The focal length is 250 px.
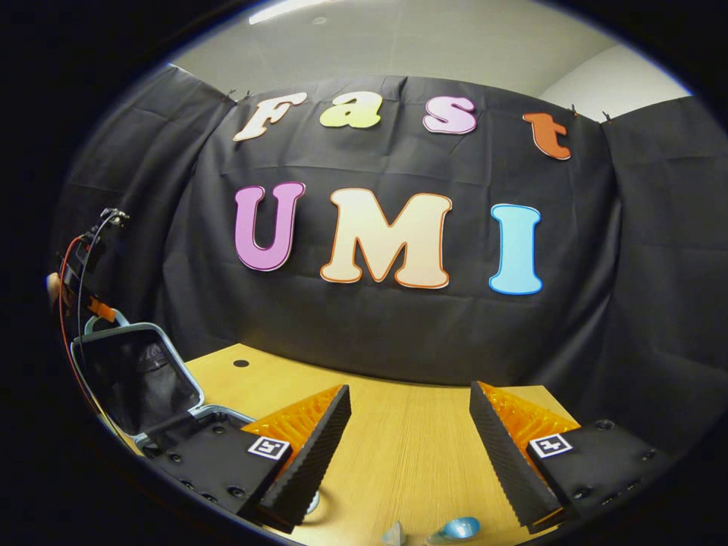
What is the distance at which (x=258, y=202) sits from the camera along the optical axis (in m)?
0.736

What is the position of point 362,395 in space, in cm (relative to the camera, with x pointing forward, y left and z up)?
(58.9, 2.0, -37.6)

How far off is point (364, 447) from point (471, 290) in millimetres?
529

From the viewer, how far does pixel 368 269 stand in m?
0.676

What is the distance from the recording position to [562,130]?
0.574 m

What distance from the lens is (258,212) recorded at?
0.733 metres

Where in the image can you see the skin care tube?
(456, 527)

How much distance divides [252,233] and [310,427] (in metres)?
0.751

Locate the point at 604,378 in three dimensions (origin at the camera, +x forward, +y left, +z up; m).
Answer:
(0.479, -0.867, -0.458)

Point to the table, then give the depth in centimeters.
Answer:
(411, 454), 35.5 centimeters

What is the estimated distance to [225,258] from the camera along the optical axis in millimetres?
757

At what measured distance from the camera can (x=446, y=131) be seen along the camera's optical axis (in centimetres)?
67.0

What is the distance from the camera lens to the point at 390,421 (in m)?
0.478

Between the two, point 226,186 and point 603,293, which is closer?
point 603,293

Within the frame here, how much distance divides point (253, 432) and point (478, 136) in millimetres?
945

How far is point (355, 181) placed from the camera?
0.688 m

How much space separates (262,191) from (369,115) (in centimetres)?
47.6

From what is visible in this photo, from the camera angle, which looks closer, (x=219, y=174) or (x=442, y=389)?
(x=442, y=389)
